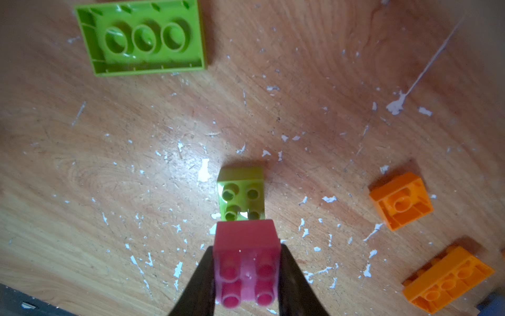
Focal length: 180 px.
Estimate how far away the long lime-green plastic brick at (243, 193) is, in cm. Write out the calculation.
Real size: about 3.0 cm
Opposite edges: (219, 194), (264, 193)
Size in pixels = sqrt((264 - 219)^2 + (194 - 193)^2) = 45 px
Depth = focal length * real size / size in pixels = 180 * 3.0 / 45 = 12.0 cm
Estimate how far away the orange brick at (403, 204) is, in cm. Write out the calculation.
Real size: about 3.4 cm
Opposite edges: (391, 180), (412, 221)
Size in pixels = sqrt((412 - 391)^2 + (221 - 180)^2) = 46 px
Depth = focal length * real size / size in pixels = 180 * 3.4 / 46 = 13.3 cm
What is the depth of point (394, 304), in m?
0.186
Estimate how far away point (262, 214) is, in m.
0.122
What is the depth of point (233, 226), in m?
0.094
